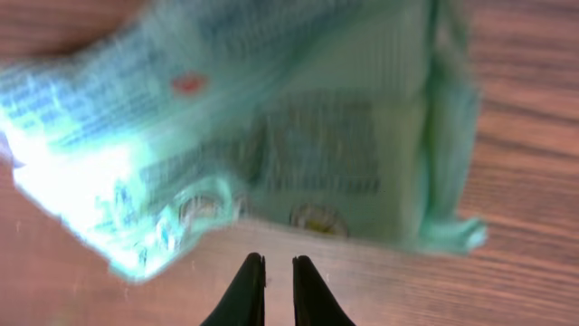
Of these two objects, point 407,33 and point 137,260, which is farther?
point 137,260

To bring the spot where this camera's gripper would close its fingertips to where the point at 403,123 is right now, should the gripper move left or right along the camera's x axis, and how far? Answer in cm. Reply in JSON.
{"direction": "right", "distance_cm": 3.0}

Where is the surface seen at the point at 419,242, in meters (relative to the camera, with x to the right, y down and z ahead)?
(0.046, 0.028, 0.101)

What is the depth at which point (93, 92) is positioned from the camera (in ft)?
0.241

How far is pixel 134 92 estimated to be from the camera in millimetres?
73

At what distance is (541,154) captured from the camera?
0.080 meters

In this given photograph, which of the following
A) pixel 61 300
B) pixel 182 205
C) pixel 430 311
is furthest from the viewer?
pixel 61 300

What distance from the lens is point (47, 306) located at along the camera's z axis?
18.0 centimetres

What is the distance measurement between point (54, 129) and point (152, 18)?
3.9 cm

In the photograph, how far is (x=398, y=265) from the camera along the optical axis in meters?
0.114

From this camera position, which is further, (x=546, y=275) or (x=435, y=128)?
(x=546, y=275)

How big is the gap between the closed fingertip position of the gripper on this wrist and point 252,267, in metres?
0.018

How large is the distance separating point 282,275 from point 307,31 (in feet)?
0.330

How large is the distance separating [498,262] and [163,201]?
117 millimetres

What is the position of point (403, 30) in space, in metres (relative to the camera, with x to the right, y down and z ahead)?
(0.025, -0.029, 0.063)

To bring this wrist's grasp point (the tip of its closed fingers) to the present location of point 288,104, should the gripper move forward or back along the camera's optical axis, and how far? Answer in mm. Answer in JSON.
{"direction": "back", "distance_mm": 21}

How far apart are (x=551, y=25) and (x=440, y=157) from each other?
3.6 centimetres

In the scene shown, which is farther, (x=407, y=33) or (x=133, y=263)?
(x=133, y=263)

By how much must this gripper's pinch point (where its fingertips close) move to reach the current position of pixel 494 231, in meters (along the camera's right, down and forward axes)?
(0.070, -0.012, 0.003)

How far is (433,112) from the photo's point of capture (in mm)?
73

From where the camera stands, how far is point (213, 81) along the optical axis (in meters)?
0.072

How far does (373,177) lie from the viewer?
0.082 meters

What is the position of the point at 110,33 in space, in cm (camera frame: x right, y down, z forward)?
(-4.6, -3.4, 7.6)

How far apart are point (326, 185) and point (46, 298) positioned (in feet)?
0.634

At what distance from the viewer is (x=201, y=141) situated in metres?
0.079

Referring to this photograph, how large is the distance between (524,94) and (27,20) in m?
0.128

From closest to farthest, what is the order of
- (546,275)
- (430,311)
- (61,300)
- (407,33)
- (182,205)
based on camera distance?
1. (407,33)
2. (182,205)
3. (546,275)
4. (430,311)
5. (61,300)
